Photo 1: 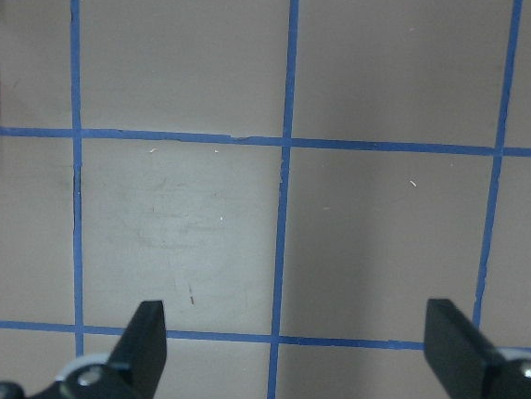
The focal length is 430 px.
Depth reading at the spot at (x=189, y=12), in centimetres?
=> 48
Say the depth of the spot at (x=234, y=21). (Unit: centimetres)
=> 48
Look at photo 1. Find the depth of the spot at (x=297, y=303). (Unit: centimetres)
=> 52
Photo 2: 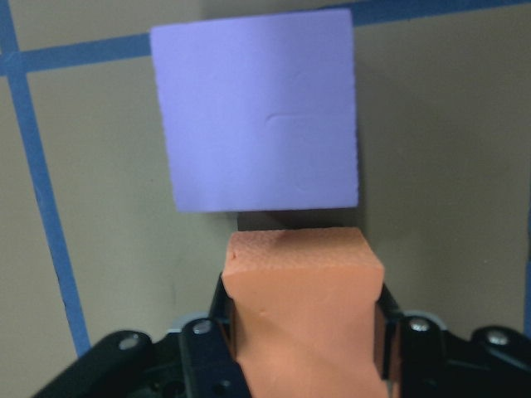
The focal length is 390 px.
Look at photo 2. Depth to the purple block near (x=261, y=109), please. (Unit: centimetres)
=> 12
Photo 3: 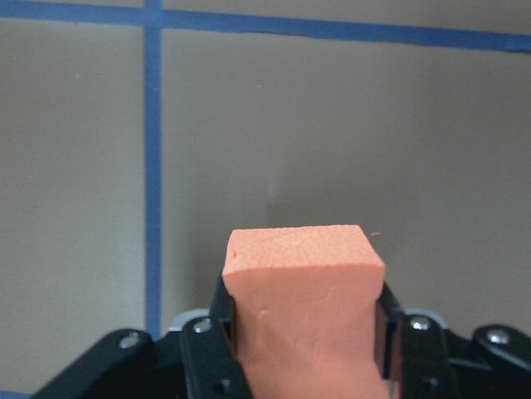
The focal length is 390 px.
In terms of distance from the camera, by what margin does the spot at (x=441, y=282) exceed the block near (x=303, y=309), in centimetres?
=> 9
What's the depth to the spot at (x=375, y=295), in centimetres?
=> 13
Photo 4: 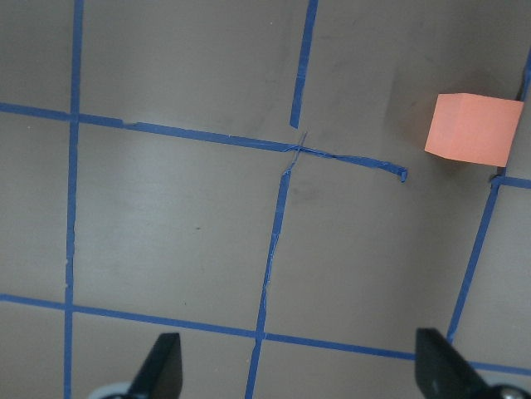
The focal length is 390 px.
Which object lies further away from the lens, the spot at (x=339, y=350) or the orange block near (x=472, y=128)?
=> spot at (x=339, y=350)
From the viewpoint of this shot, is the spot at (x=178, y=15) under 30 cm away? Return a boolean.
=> False
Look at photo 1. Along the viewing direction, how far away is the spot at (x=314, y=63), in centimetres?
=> 48
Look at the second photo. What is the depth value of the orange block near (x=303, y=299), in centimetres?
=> 13
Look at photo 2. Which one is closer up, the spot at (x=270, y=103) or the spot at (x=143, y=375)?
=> spot at (x=143, y=375)
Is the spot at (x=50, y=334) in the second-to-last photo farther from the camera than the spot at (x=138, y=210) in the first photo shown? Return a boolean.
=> False
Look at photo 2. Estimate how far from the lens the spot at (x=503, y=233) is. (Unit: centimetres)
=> 18
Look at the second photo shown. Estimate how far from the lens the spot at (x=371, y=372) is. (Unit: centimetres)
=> 14
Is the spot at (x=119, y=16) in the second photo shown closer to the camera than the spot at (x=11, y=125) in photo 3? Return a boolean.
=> True
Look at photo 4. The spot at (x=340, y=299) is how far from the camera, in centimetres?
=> 47
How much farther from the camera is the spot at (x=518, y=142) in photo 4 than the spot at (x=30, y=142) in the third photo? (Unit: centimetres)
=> 19
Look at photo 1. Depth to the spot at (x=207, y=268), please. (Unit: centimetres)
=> 52
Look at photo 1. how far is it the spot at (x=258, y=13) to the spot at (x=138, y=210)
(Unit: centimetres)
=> 26
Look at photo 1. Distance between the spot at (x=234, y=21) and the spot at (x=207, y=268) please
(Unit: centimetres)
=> 28
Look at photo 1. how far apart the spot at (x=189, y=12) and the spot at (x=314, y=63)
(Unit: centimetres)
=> 15
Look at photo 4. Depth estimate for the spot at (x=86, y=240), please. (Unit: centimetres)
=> 46
